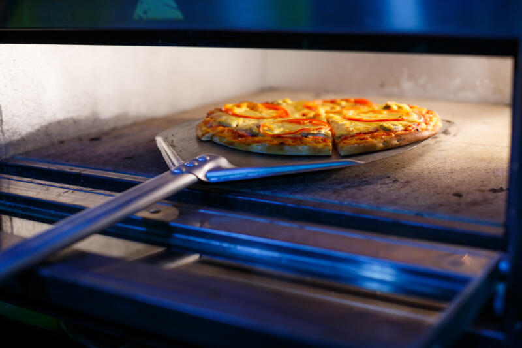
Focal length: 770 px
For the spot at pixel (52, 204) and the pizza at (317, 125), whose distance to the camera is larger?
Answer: The pizza at (317, 125).
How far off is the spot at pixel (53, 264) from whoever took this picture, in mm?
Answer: 647 millimetres.
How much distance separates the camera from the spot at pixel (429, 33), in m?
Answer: 0.618 metres.
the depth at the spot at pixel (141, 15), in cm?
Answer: 69.6 centimetres.
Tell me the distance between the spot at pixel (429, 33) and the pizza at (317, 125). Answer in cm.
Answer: 33.3 centimetres.
